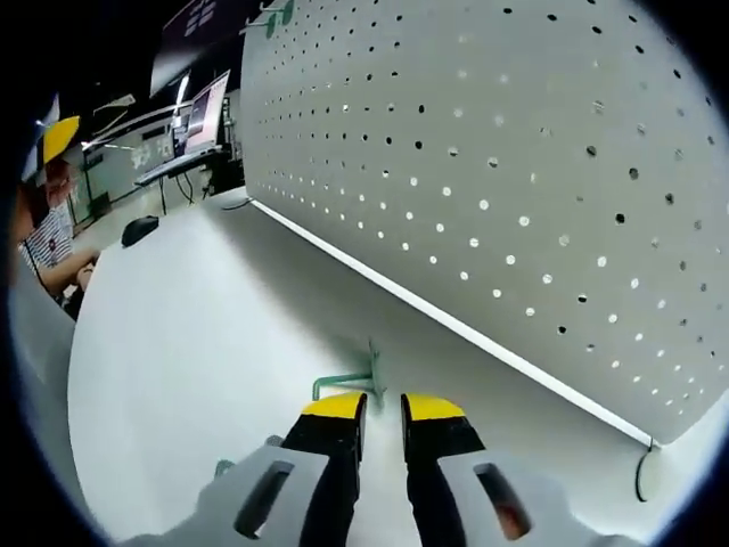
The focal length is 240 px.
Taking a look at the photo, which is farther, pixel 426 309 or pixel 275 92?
pixel 275 92

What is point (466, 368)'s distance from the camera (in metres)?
0.153

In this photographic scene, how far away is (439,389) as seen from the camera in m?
0.140

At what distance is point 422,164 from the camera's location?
143mm

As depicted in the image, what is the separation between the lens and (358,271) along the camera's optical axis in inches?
9.37

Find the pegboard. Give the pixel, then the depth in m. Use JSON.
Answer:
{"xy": [513, 171], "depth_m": 0.105}

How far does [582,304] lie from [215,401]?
0.763 feet

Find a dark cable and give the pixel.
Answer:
(637, 484)

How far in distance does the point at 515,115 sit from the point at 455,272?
11.0 cm

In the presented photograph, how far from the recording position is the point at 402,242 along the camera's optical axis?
184 mm

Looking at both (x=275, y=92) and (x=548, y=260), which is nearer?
(x=548, y=260)

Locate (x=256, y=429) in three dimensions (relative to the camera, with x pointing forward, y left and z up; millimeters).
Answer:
(107, 71, -87)

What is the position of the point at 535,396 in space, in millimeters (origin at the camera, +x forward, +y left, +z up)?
(131, -112, -83)

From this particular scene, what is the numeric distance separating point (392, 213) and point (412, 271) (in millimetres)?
48

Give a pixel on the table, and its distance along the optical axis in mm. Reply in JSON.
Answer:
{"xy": [194, 342], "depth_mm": 148}

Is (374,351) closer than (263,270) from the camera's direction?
Yes

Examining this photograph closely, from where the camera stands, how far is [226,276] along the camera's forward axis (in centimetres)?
22.1

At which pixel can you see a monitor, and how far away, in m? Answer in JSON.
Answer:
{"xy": [203, 114], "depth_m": 0.483}

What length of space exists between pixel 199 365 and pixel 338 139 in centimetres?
21.5

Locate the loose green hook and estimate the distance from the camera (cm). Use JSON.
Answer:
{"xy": [375, 377], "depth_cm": 14.7}

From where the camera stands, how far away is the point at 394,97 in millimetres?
130

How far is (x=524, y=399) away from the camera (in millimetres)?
130
